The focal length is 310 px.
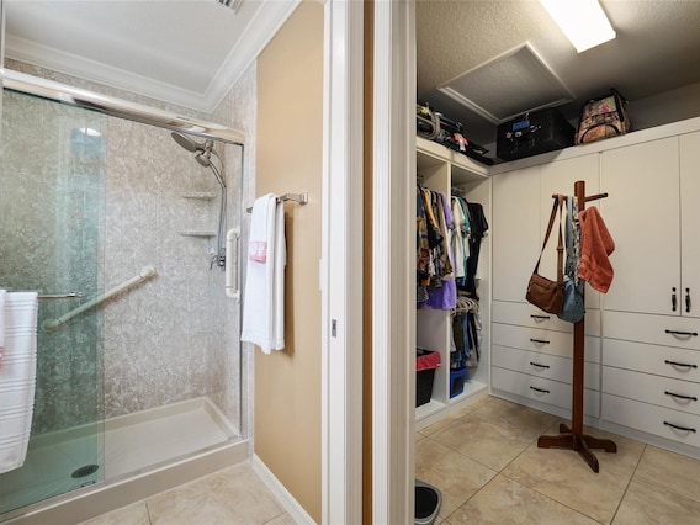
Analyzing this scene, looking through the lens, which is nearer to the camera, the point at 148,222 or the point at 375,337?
the point at 375,337

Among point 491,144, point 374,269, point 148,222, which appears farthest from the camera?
point 491,144

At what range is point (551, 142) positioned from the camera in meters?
2.26

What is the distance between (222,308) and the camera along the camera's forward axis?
7.91 feet

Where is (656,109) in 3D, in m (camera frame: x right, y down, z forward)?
(2.32, -1.16, 2.24)

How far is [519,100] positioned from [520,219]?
0.94 meters

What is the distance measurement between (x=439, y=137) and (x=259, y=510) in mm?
2462

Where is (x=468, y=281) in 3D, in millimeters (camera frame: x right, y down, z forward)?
(1082, 173, 2746)

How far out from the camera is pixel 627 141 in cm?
204

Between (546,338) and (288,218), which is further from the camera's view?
(546,338)

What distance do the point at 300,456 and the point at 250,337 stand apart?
60 centimetres

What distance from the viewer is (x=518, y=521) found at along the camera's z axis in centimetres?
140

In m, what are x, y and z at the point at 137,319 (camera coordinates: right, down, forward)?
(-1.54, 0.42, 2.33)

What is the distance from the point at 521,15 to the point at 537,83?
2.42ft

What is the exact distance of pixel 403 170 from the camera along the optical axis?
3.53 feet

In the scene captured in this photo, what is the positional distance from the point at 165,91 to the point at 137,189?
786 mm

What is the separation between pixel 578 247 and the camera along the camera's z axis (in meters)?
1.86

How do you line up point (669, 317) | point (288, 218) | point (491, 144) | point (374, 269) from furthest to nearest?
point (491, 144) > point (669, 317) > point (288, 218) > point (374, 269)

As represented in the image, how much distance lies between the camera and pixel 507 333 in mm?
2639

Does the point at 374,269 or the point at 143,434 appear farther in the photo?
the point at 143,434

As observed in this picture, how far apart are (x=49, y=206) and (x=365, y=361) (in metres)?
1.85

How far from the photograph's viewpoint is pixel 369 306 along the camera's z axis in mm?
1112

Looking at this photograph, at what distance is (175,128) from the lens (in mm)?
1704
